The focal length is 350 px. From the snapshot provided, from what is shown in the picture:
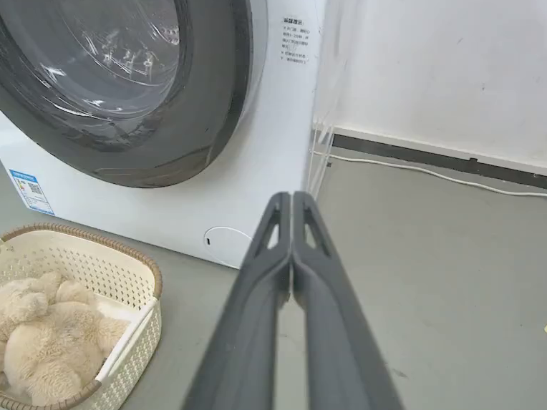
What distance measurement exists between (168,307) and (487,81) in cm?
86.6

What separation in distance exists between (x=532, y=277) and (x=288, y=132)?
2.122 feet

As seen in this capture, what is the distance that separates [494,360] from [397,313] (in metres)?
0.175

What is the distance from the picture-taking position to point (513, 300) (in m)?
0.690

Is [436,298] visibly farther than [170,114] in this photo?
Yes

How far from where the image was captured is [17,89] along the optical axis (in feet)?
1.658

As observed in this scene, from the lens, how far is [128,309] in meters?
0.638

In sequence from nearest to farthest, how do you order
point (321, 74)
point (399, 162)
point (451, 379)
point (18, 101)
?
1. point (321, 74)
2. point (18, 101)
3. point (451, 379)
4. point (399, 162)

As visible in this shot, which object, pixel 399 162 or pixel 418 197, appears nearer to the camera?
pixel 418 197

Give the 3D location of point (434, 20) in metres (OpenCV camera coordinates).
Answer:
(0.365, -0.420, 0.756)

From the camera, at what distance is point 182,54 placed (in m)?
0.383

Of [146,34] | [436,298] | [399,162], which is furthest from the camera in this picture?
[399,162]

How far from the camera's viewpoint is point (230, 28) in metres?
0.333

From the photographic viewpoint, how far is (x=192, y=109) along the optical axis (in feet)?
1.350

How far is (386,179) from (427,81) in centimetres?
27.3

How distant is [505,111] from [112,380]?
980 millimetres

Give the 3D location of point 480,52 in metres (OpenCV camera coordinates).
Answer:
(0.479, -0.354, 0.772)

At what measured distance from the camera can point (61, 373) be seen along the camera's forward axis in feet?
1.564

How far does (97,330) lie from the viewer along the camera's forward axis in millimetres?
537

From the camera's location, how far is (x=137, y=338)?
0.460 m

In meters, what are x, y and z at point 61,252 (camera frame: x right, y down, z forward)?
(-0.366, 0.082, 0.618)

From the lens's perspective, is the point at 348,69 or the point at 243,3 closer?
the point at 243,3

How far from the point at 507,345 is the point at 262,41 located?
0.657m
